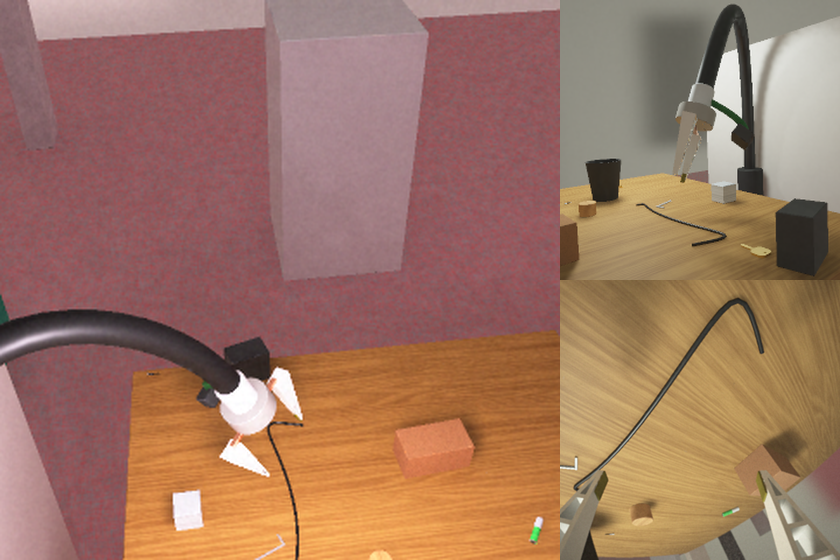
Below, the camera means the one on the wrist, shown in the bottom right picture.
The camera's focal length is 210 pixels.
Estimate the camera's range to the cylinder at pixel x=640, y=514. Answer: Roughly 28.4 cm from the viewpoint.
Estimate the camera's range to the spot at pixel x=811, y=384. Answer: Roughly 25.8 cm from the viewpoint.
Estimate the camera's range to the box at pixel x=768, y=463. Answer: Roughly 28.7 cm from the viewpoint.
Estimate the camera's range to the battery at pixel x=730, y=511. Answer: Roughly 47.2 cm from the viewpoint.
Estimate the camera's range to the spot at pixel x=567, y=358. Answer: Roughly 12.6 cm from the viewpoint.
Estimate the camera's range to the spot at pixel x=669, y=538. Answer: Roughly 49.0 cm from the viewpoint.
